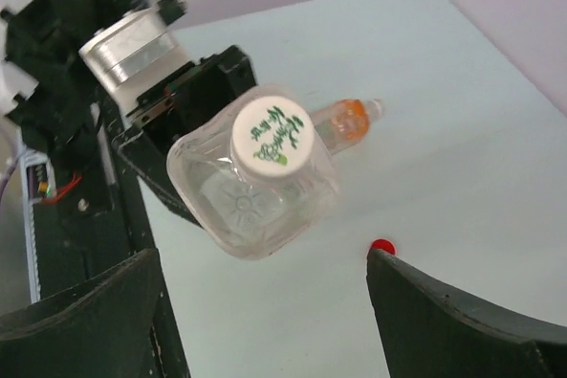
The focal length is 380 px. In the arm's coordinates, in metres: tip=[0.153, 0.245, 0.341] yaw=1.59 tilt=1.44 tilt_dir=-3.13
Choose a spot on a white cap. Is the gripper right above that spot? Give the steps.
White cap: at (272, 133)
Spot straight below the gripper: (255, 375)
Error right in the image ≈ 0.003 m
Error up in the image ≈ 0.029 m
Image right, in the arm's axes = (cos(yaw), sin(yaw)) = (cos(1.59), sin(1.59)) = (-0.019, 1.000)
Image up, in the arm's axes = (-sin(yaw), cos(yaw)) = (-1.000, -0.019)
Move = error right · image right + error up · image up = 0.003 · (-0.019, 1.000) + 0.029 · (-1.000, -0.019) = (-0.029, 0.002) m
New position = tip + move = (0.153, 0.245) + (-0.029, 0.002) = (0.124, 0.247) m
Distance to move = √((-0.029)² + 0.002²) = 0.029 m
Lined up (within 0.02 m)? 0.029 ≥ 0.02, so no
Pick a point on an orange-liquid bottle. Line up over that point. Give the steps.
Orange-liquid bottle: at (342, 123)
Spot straight below the gripper: (255, 375)
Error right in the image ≈ 0.121 m
Error up in the image ≈ 0.330 m
Image right, in the arm's axes = (cos(yaw), sin(yaw)) = (cos(1.59), sin(1.59)) = (-0.019, 1.000)
Image up, in the arm's axes = (-sin(yaw), cos(yaw)) = (-1.000, -0.019)
Move = error right · image right + error up · image up = 0.121 · (-0.019, 1.000) + 0.330 · (-1.000, -0.019) = (-0.332, 0.115) m
New position = tip + move = (0.153, 0.245) + (-0.332, 0.115) = (-0.179, 0.360) m
Distance to move = √((-0.332)² + 0.115²) = 0.351 m
Lined up before moving (within 0.02 m)? 0.351 ≥ 0.02, so no
